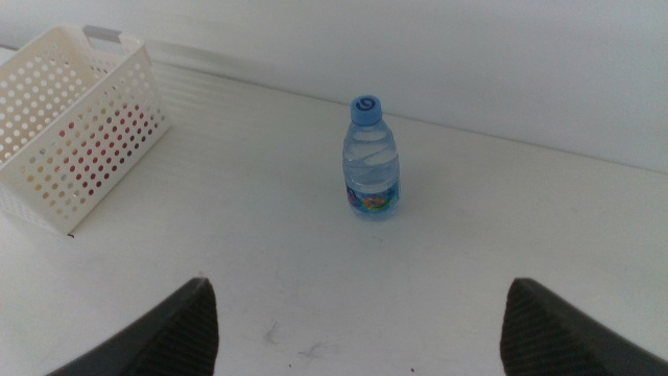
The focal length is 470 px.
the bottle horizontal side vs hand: Right
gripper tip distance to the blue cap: 37 cm
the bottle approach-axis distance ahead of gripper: 38 cm
